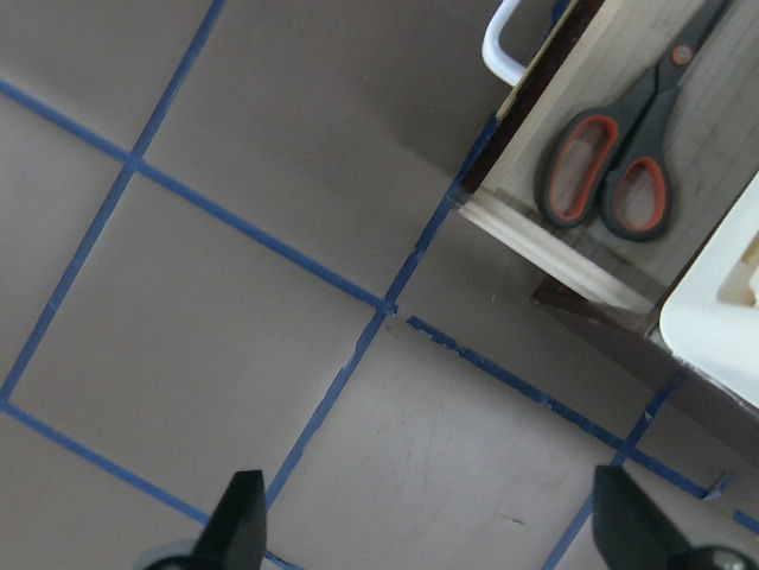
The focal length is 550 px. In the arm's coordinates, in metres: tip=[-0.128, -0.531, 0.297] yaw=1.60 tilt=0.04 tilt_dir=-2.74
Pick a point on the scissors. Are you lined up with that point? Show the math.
Scissors: at (607, 154)
Going straight down, the gripper lands at: (403, 329)
Offset right in the image ≈ 0.128 m
Offset up in the image ≈ 0.126 m
Image right, in the arm's axes = (cos(yaw), sin(yaw)) = (cos(1.60), sin(1.60)) = (-0.029, 1.000)
Image up, in the arm's axes = (-sin(yaw), cos(yaw)) = (-1.000, -0.029)
Move = offset right · image right + offset up · image up = 0.128 · (-0.029, 1.000) + 0.126 · (-1.000, -0.029) = (-0.130, 0.124) m
Target = tip + move = (-0.128, -0.531) + (-0.130, 0.124) = (-0.258, -0.407) m
Distance to move = √((-0.130)² + 0.124²) = 0.180 m
Lined up (within 0.02 m)? 0.180 ≥ 0.02, so no
